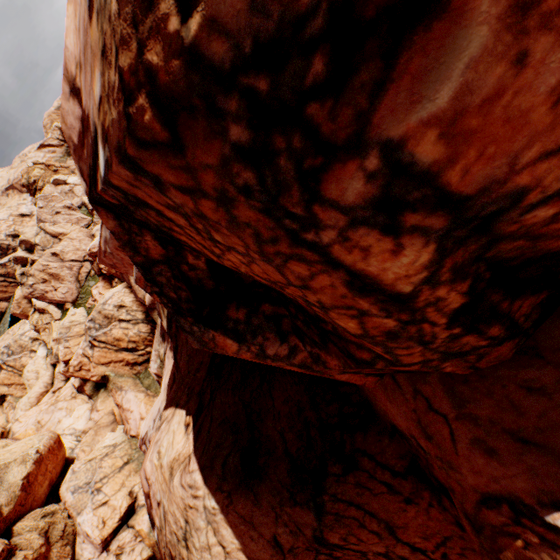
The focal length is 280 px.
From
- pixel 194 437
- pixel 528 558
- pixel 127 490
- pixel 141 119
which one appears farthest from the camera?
pixel 127 490

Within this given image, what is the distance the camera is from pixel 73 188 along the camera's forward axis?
162ft

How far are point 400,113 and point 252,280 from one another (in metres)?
4.49

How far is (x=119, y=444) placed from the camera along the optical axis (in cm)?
2858

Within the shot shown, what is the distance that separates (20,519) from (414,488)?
31.5m

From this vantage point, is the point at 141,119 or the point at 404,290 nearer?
the point at 141,119

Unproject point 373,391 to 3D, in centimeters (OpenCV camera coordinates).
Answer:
(225, 269, 675)

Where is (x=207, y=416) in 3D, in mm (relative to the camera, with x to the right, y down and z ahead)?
(-2826, 5326, 10961)

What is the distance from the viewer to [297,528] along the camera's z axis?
809 centimetres

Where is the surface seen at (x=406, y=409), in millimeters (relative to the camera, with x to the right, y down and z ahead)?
(2565, 2636, 5680)

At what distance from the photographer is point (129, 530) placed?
23203 millimetres

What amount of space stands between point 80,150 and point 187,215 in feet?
10.1

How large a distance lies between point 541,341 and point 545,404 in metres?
0.84

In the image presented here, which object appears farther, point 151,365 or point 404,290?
point 151,365

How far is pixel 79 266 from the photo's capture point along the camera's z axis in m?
42.6

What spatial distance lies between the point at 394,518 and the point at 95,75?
10414 millimetres

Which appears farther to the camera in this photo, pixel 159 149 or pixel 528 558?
pixel 528 558

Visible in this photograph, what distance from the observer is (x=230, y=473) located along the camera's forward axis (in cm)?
928

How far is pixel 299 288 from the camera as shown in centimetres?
358

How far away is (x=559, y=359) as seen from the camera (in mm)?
3752

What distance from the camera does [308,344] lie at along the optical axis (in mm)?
5812

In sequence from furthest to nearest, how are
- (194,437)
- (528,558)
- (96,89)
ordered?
1. (194,437)
2. (528,558)
3. (96,89)

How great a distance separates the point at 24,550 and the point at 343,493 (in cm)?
2652
